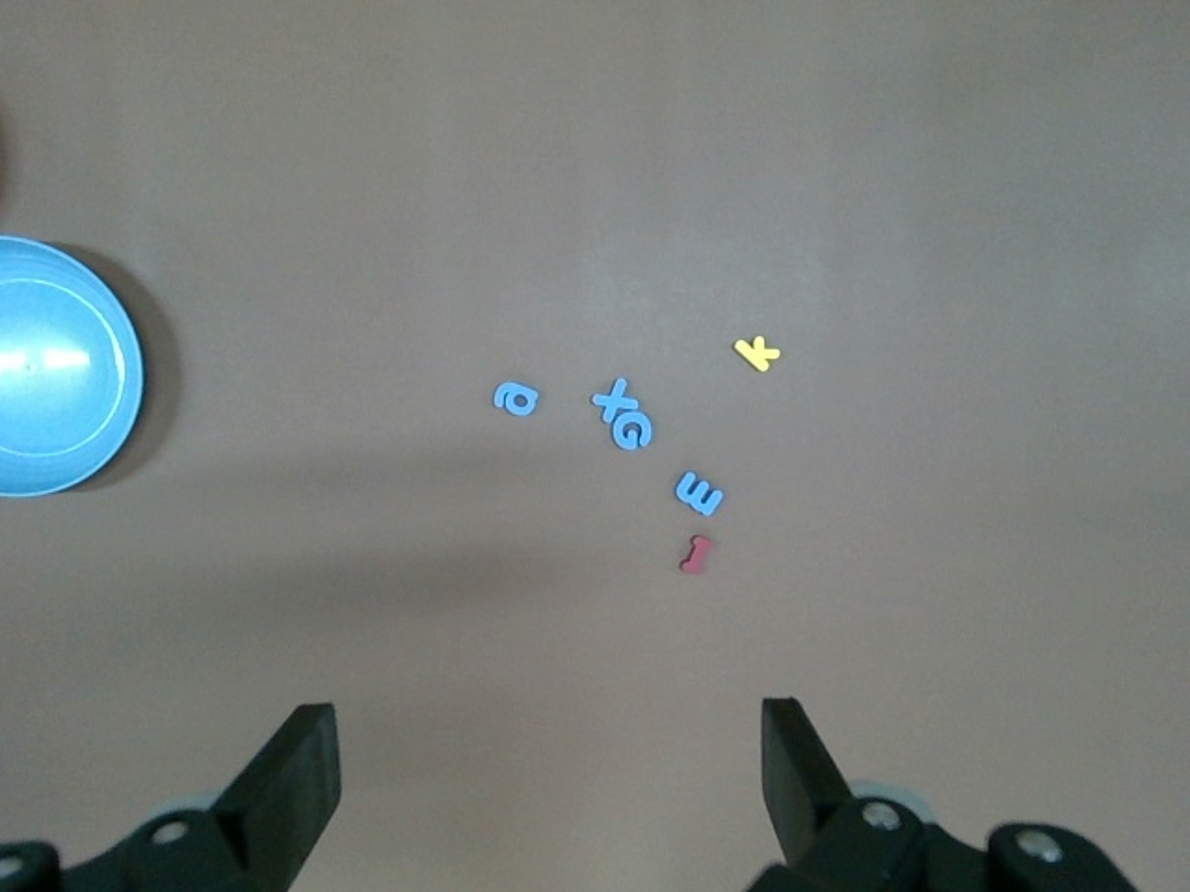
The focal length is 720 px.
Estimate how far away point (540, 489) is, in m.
0.59
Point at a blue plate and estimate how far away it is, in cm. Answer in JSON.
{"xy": [71, 370], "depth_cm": 56.2}
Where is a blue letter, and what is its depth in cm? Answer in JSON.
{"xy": [700, 497], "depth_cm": 59.9}
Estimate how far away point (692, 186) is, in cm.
57.3
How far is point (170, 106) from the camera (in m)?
0.55
